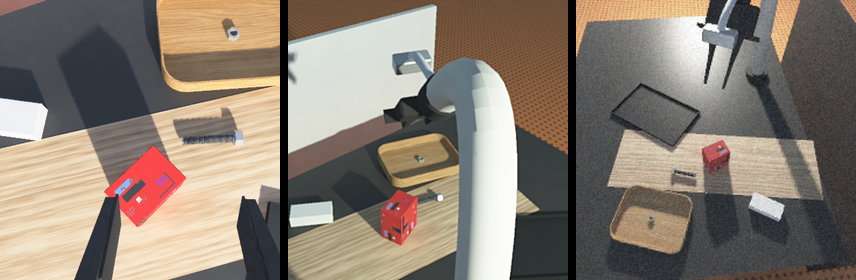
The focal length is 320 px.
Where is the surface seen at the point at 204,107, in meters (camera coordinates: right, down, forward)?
(0.088, -0.044, 0.437)

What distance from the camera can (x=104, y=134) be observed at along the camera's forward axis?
435 mm

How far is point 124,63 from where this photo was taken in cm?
45.9

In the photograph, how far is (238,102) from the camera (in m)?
0.44

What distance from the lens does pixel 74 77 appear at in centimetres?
45.7

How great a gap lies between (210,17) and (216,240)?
311 millimetres

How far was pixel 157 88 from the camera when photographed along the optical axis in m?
0.45

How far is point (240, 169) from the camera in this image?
41.4cm

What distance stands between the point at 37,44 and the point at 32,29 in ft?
0.08

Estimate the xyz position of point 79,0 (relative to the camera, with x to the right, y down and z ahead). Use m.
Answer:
(-0.087, -0.204, 0.486)

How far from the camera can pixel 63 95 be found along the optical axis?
0.45 meters

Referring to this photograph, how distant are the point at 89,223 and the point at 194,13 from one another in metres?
0.33

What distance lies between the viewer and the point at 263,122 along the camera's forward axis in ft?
1.41

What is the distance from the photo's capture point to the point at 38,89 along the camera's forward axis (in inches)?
17.92

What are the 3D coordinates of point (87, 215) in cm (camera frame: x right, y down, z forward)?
(-6.5, 9.4, 41.1)
